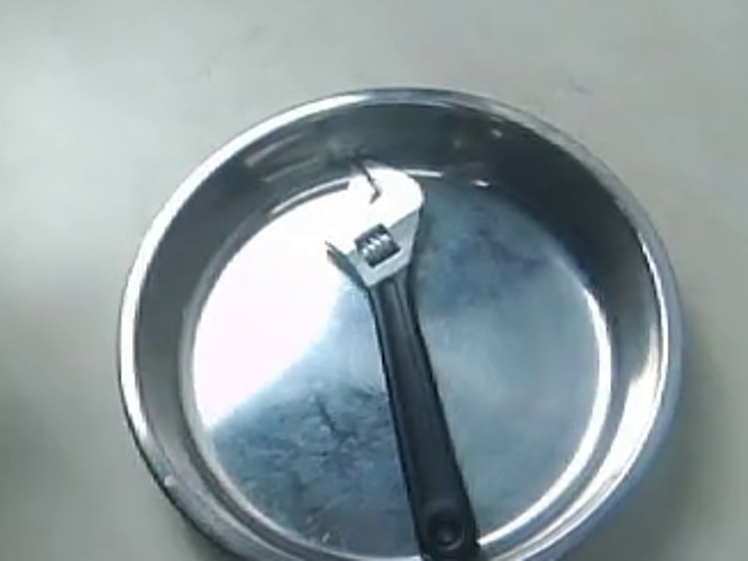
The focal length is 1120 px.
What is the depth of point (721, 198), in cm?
51.5
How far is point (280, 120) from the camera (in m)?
0.53
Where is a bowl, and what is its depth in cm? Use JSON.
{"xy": [156, 449], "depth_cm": 48.3}
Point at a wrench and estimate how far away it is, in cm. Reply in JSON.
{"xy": [406, 378], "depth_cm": 48.9}
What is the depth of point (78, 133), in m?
0.59
